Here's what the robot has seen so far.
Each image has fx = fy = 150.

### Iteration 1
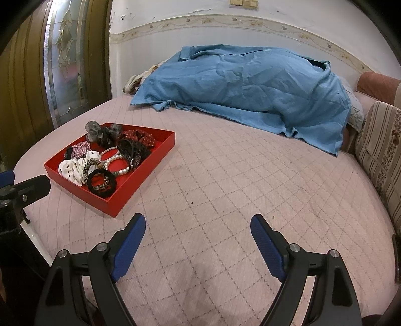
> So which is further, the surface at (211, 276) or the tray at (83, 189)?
The tray at (83, 189)
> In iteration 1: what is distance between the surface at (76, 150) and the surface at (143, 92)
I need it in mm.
521mm

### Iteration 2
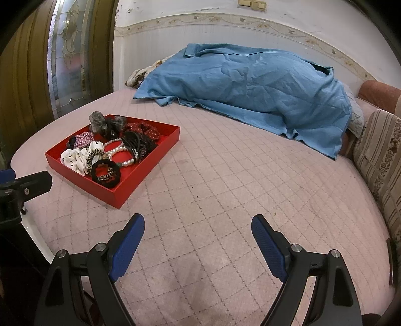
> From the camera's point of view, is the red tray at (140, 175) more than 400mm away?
No
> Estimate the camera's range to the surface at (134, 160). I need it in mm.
261mm
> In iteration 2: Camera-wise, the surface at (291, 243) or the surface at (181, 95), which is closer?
The surface at (291, 243)
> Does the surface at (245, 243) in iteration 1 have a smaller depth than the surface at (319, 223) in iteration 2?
Yes
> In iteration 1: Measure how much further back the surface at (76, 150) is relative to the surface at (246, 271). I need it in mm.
99mm
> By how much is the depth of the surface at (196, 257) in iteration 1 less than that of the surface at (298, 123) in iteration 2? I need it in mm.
340mm
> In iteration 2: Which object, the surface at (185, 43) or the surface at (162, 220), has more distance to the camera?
The surface at (185, 43)
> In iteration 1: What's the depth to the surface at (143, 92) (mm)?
638mm
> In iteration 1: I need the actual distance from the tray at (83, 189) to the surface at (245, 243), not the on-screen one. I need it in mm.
241mm
